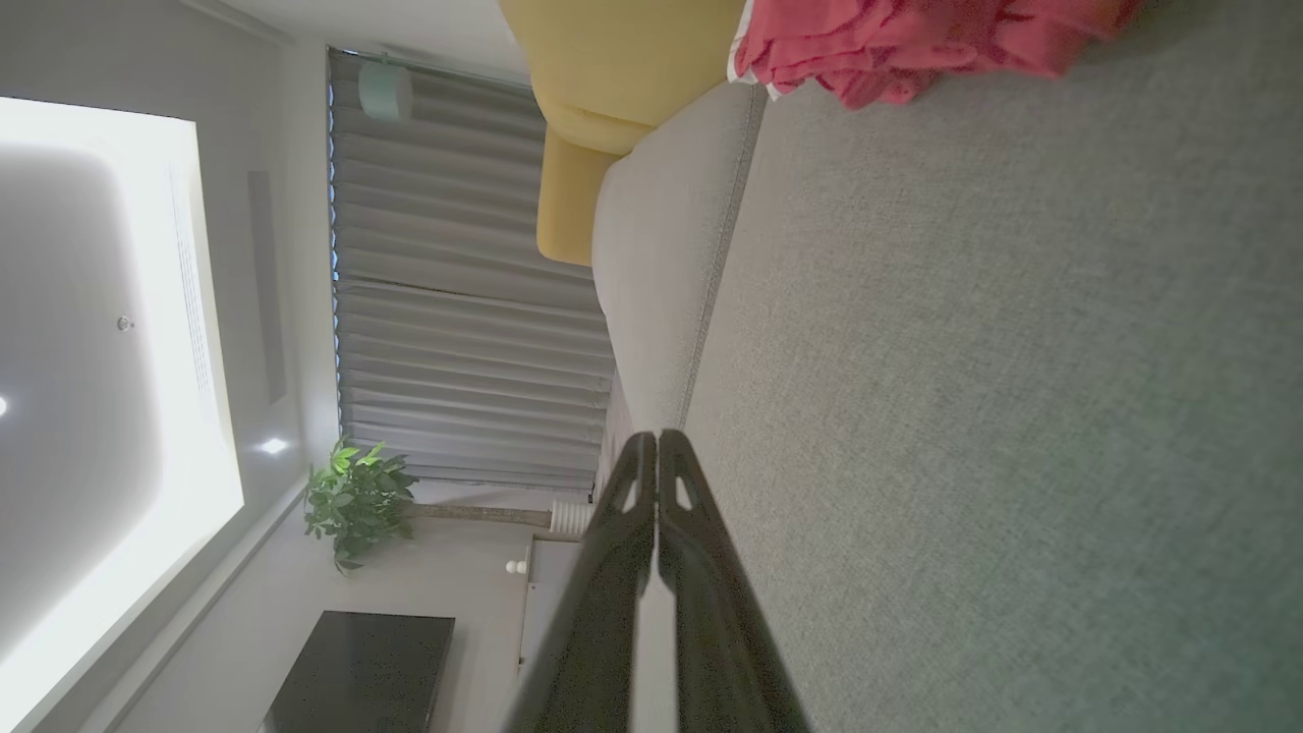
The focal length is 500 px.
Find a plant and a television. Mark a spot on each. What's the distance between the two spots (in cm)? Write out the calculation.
Plant: pixel (354, 495), depth ≈ 333.0 cm
Television: pixel (359, 688), depth ≈ 240.4 cm
Difference across the image ≈ 96.8 cm
Depth difference = 333.0 - 240.4 = 92.6 cm
Straight-line distance = √(difference across the image² + depth difference²) = √(96.8² + 92.6²) = 134.0 cm
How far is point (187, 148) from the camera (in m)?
2.180
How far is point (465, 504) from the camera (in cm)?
368.3
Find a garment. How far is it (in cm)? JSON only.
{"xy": [870, 47], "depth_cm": 13.4}
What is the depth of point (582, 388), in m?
3.987
